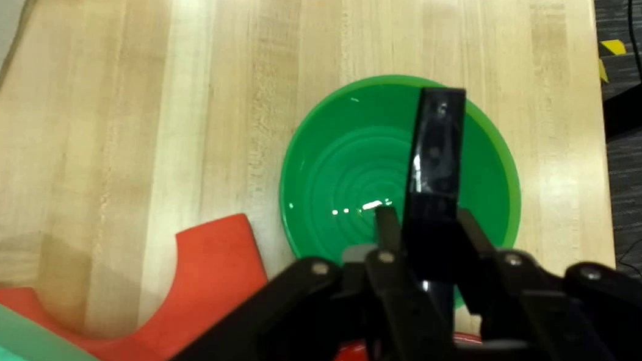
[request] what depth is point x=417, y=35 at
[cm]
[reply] 29.6 cm
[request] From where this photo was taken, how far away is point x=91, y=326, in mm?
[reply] 245 mm
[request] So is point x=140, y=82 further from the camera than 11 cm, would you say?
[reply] yes
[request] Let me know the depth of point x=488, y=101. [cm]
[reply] 29.1 cm
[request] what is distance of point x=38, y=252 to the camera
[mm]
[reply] 251 mm
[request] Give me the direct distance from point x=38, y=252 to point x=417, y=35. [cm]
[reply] 25.9 cm
